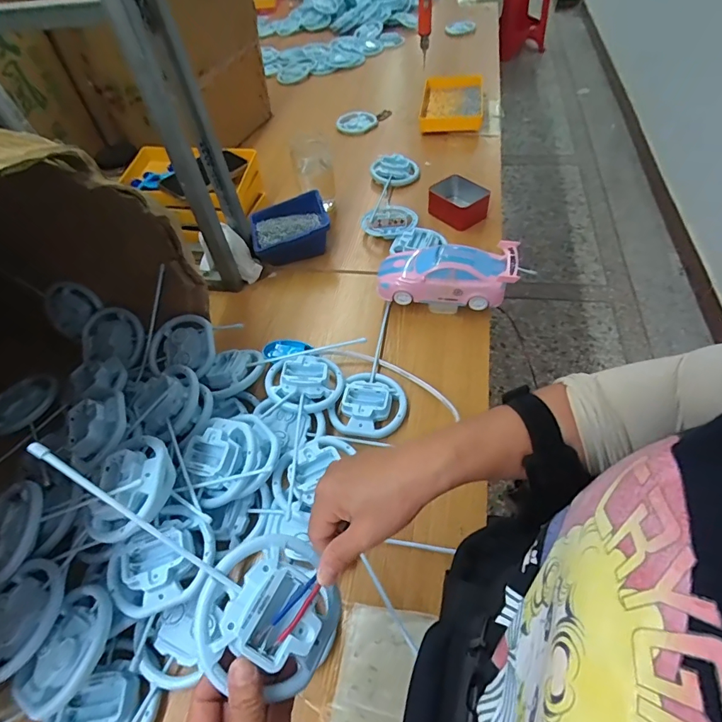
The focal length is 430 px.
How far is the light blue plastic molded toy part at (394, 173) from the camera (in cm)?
81.8
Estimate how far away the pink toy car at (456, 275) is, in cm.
63.3
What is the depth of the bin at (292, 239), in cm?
74.9
